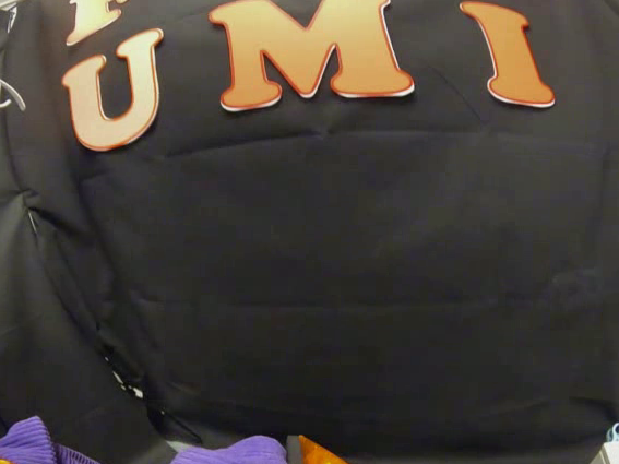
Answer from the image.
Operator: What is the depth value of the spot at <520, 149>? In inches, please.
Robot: 24.7 inches
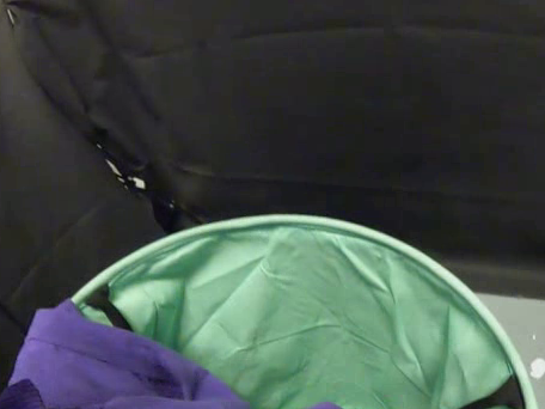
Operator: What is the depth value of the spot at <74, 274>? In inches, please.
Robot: 31.7 inches
